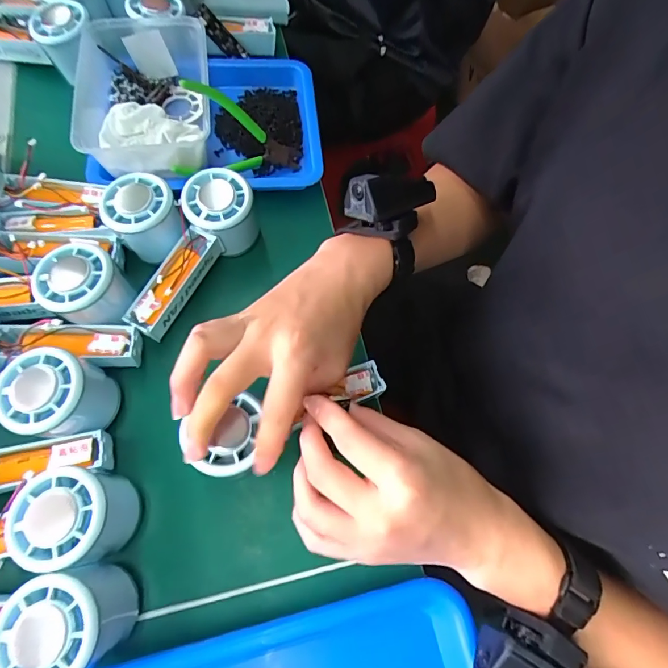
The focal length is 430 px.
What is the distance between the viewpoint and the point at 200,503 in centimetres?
32.1

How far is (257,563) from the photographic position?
31.0cm

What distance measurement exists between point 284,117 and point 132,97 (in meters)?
0.16

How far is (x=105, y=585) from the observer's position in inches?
10.92

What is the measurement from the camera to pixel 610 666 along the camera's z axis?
0.872 ft

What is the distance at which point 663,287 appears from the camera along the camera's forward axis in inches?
7.59

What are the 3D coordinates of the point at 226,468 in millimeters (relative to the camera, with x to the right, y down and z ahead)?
(-69, 87, 276)

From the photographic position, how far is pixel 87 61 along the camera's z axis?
41.5cm

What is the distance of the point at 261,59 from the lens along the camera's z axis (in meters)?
0.48

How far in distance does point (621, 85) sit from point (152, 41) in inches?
17.43

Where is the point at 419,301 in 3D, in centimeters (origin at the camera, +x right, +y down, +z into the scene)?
(8.9, -3.4, 44.6)

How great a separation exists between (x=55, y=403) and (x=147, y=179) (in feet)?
0.62

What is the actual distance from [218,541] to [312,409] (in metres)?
0.13

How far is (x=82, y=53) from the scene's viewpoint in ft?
1.35

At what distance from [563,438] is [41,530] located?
32.0 centimetres

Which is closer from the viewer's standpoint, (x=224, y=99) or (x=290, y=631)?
(x=290, y=631)

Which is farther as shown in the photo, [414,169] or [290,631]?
[414,169]

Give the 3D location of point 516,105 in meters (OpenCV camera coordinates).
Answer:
(0.129, -0.161, 0.301)

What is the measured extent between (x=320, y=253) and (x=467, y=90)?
1226 mm

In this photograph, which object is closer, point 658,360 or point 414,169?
point 658,360

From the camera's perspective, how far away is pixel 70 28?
417mm

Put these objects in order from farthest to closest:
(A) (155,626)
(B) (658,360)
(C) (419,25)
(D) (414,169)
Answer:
(D) (414,169), (C) (419,25), (A) (155,626), (B) (658,360)

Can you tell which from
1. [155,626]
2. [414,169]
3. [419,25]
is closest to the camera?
[155,626]
